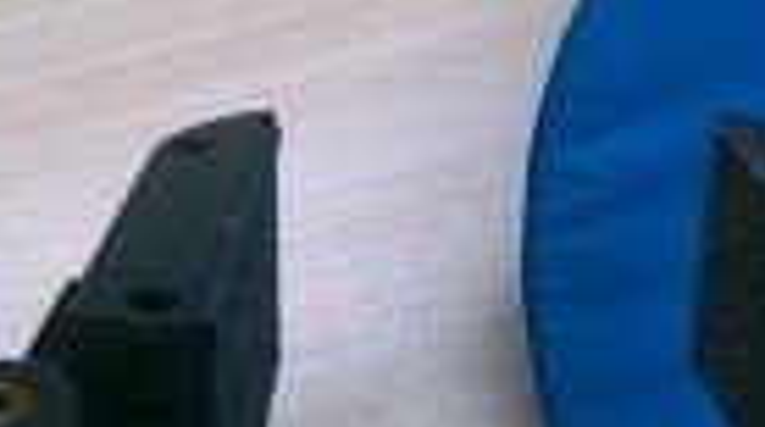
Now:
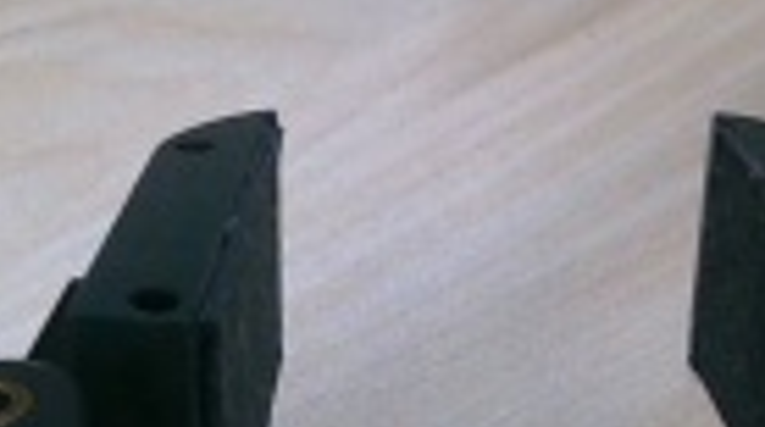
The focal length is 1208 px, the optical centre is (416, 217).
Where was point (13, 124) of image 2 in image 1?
out of view
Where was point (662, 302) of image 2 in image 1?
out of view
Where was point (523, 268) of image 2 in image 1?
out of view
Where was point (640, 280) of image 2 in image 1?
out of view
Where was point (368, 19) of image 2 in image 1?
out of view
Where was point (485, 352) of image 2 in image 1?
out of view
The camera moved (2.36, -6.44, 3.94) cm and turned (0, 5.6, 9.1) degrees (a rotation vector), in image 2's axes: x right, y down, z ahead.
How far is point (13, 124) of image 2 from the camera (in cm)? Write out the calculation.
In image 1: out of view, so can't triangulate
Depth by eye ≈ 17.2 cm
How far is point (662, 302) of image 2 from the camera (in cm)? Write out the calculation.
In image 1: out of view, so can't triangulate
Depth by eye ≈ 16.1 cm
